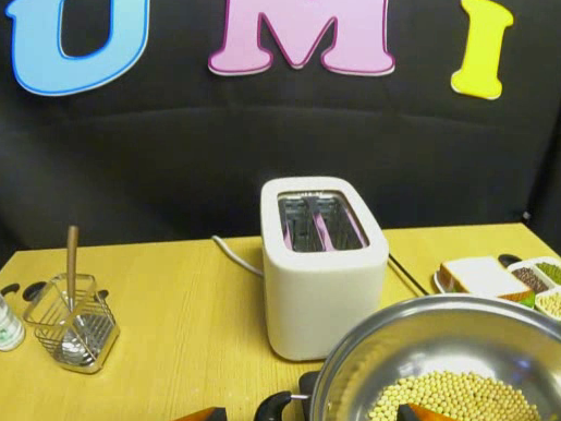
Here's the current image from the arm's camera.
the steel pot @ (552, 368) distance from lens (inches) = 8.4
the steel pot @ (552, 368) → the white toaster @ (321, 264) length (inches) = 9.7
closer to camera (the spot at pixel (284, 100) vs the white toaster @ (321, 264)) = white toaster @ (321, 264)
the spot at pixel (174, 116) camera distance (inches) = 24.7
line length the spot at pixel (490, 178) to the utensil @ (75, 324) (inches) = 36.3
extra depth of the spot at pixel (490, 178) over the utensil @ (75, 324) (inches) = 17.3
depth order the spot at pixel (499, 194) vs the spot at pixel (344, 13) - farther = spot at pixel (499, 194)
